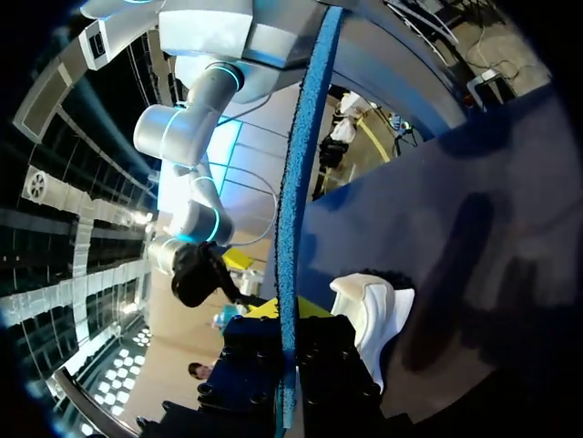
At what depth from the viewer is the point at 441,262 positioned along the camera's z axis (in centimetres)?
20.3

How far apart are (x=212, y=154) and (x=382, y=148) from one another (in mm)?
1531

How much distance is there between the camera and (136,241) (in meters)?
4.273

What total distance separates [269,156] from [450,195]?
228.4 centimetres

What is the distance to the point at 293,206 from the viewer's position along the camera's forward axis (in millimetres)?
58

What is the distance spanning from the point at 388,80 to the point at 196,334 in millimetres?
3061

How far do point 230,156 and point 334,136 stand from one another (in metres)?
1.338

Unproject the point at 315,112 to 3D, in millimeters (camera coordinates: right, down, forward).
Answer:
(8, -33, 51)

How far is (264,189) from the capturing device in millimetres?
2269

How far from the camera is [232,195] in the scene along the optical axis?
2155 mm

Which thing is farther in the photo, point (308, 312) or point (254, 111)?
point (254, 111)

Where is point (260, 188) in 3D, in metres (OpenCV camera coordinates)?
(-0.346, -0.416, 2.252)

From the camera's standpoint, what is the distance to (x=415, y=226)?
26.6cm

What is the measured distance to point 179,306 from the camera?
2.061m

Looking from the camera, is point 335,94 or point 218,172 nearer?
point 218,172

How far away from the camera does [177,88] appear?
136.83 inches

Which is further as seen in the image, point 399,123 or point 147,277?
point 147,277

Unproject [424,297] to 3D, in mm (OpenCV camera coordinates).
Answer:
(192, 106, 212)

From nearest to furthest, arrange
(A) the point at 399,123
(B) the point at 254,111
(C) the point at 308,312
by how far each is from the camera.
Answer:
(C) the point at 308,312
(A) the point at 399,123
(B) the point at 254,111

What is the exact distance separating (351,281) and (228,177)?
83.96 inches

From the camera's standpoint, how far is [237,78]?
1.315 feet

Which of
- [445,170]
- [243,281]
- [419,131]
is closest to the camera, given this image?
[445,170]

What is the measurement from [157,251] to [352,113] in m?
2.386
